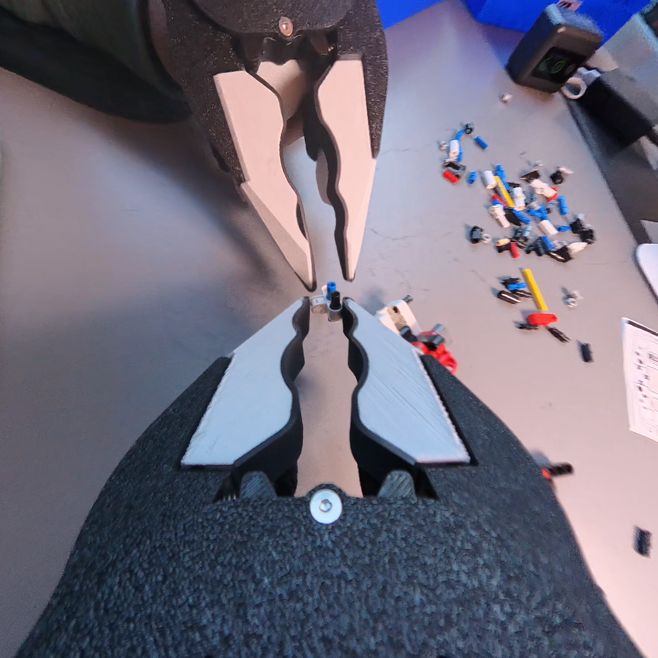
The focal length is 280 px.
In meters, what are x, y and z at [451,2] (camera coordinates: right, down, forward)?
(0.175, -0.464, 0.392)

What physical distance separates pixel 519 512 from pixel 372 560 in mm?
32

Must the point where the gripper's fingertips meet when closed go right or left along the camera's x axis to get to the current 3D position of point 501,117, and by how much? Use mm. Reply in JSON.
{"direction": "right", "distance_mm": 203}

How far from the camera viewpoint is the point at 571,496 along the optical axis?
185mm

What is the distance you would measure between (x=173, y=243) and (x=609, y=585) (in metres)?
0.346

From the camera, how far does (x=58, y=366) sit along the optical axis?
0.140m

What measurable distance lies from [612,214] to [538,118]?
0.148 meters

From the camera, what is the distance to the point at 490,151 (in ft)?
0.972

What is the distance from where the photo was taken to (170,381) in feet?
0.494

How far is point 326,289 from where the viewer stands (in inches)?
5.84

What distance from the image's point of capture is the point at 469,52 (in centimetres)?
35.8

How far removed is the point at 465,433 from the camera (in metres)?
0.070

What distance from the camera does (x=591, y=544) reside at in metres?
0.177

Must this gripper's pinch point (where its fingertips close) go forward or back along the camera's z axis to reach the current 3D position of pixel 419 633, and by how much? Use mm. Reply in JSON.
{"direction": "back", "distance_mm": 114}

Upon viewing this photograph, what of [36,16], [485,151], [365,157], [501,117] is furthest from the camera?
[501,117]

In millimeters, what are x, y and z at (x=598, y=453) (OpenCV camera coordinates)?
(197, 91, 201)

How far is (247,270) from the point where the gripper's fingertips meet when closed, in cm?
6.7

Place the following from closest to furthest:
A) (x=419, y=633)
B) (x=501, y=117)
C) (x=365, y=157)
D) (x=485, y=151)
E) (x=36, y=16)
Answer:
(x=419, y=633), (x=365, y=157), (x=36, y=16), (x=485, y=151), (x=501, y=117)

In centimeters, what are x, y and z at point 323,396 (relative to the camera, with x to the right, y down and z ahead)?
(-0.3, 4.1, 16.8)

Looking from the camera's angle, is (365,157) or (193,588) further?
(365,157)

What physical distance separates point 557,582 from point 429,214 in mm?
248

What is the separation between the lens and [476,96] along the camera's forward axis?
32.7 cm

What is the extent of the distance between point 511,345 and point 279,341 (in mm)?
197

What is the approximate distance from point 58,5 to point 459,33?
44.0cm

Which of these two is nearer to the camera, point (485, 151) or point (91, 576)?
point (91, 576)

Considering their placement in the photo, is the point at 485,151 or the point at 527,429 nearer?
the point at 527,429

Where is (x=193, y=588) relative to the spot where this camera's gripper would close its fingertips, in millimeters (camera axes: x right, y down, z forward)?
(-21, 54, -111)
